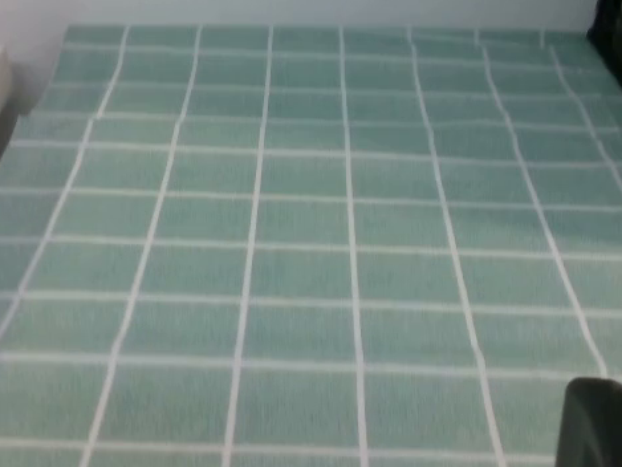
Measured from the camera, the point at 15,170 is 435 mm away.
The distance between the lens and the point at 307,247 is 392 mm.
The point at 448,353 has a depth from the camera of 338 mm.
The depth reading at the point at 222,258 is 383 mm.
